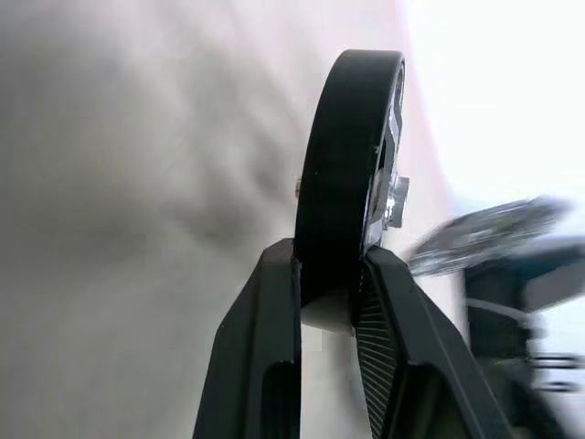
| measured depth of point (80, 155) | 0.080 m |
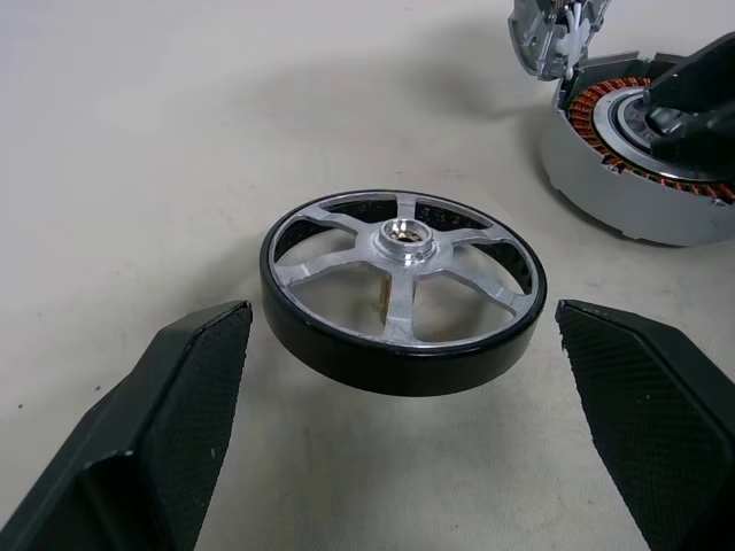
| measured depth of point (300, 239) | 0.146 m |
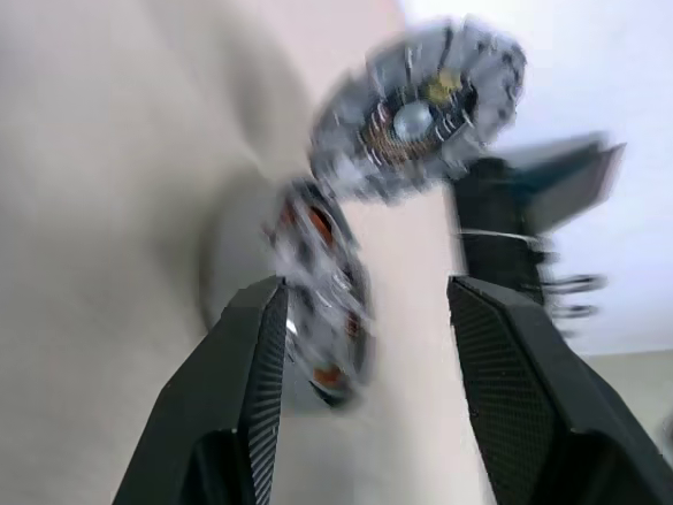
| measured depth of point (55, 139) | 0.109 m |
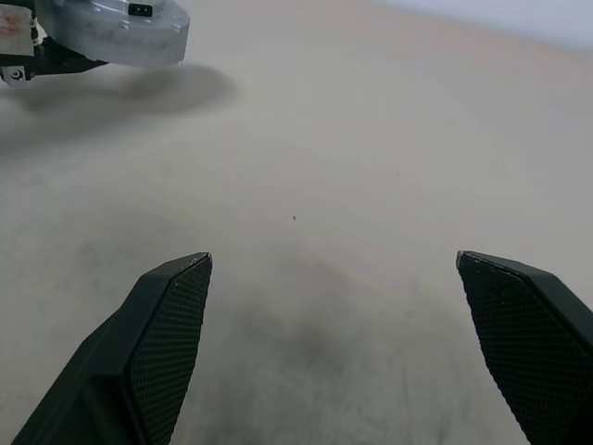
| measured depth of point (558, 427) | 0.064 m |
